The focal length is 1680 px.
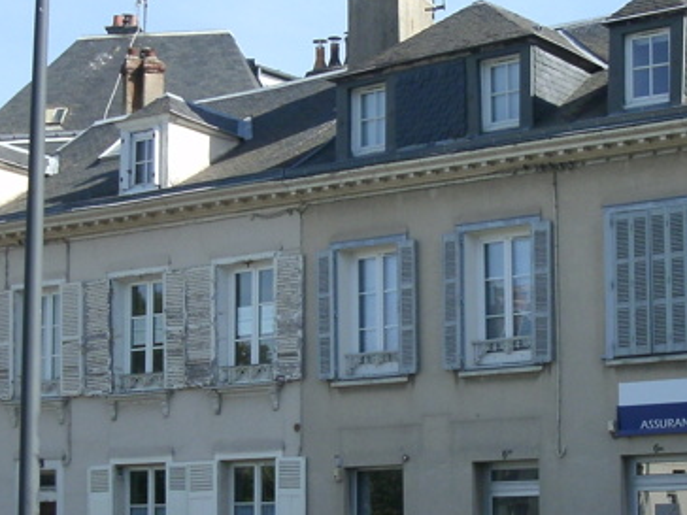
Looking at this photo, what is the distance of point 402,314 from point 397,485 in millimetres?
2308

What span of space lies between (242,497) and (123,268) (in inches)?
160

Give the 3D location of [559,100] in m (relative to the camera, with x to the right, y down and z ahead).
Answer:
(2.83, -2.04, 22.01)

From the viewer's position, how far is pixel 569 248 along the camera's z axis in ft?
68.7

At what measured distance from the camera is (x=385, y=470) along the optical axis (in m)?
22.5

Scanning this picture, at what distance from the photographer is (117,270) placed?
25.6 m

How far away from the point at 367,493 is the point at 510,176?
4.75 m

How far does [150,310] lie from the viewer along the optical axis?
25303 mm

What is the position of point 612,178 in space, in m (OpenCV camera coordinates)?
(3.32, -0.98, 20.66)

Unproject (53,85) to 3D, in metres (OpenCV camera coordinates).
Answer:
(-6.20, -3.67, 36.79)

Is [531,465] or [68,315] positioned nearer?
[531,465]

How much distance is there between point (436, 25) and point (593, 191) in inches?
157

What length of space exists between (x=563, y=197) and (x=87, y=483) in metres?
8.99

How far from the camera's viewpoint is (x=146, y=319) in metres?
25.3

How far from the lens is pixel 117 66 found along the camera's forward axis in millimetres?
36841

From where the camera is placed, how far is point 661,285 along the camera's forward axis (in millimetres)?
19999

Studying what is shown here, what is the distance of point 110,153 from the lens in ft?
93.3

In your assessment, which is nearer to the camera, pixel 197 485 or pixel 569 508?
pixel 569 508

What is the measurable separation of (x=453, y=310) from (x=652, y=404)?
10.3 ft

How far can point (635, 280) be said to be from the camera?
20237 millimetres

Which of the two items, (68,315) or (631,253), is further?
(68,315)
